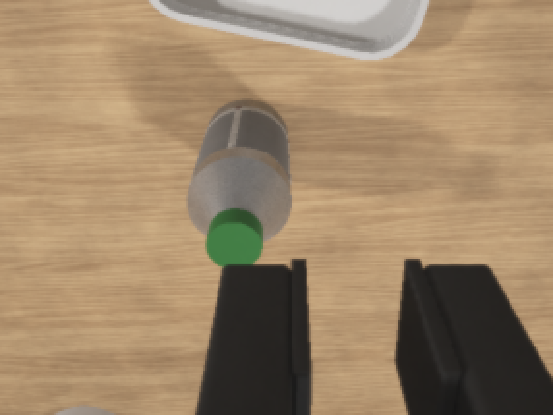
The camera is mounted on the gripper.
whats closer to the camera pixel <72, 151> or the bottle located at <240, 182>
the bottle located at <240, 182>

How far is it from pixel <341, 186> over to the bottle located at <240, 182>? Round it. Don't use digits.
six inches

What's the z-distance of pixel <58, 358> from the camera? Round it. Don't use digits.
twenty inches

